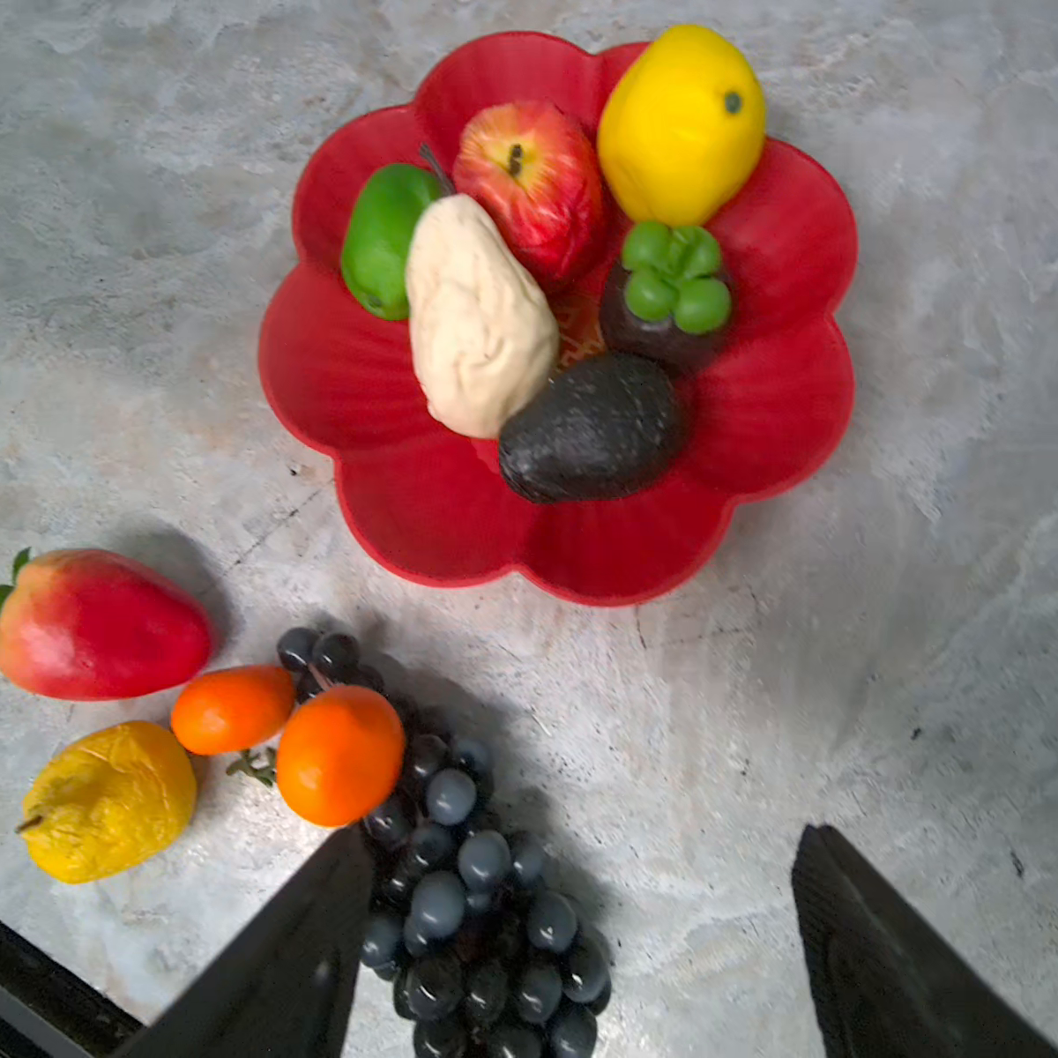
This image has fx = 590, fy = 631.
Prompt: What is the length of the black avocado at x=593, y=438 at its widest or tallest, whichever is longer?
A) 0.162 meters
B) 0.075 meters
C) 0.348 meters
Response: B

